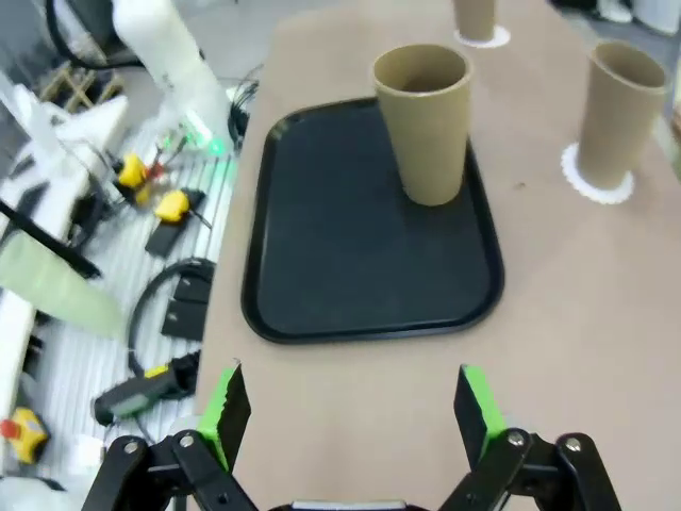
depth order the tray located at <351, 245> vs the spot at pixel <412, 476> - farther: The tray located at <351, 245>.
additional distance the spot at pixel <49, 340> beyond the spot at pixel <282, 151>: 12.6 cm.
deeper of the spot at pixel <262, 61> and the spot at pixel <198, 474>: The spot at pixel <262, 61>.
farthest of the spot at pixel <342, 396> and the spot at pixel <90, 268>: The spot at pixel <90, 268>.
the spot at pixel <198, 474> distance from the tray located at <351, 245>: 33.7 cm.
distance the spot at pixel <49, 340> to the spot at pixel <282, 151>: 62.2 cm.
